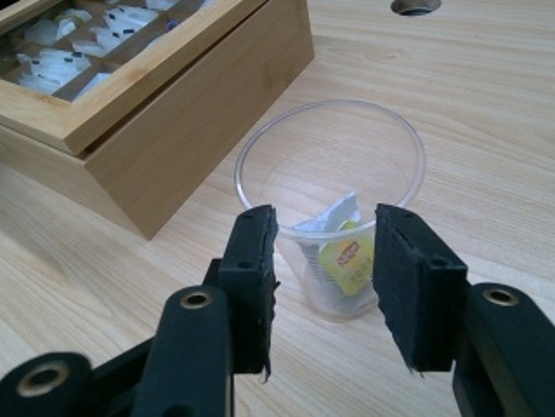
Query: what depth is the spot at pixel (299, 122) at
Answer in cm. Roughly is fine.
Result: 16 centimeters from the camera.
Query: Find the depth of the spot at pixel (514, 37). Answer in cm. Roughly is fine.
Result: Approximately 31 centimeters.
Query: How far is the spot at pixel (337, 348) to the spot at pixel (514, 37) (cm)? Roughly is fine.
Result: Around 30 centimeters.
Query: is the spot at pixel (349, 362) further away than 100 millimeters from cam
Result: Yep
